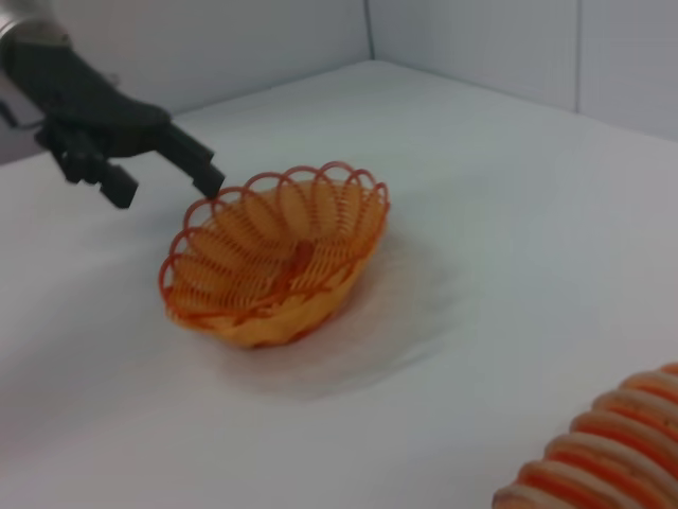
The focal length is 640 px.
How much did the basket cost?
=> I can't tell its price from a photo.
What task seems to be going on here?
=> It looks like a basket is being handled, either about to be gripped by its rim or just let go, though one photo can't settle which.
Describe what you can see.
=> An orange woven basket with a looped rim sits on a white surface, with a dark gripper at its upper left, a ribbed orange object in the lower right corner and pale walls behind.
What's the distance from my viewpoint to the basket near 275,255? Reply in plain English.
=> The basket near 275,255 sits 43.9 cm from the camera.
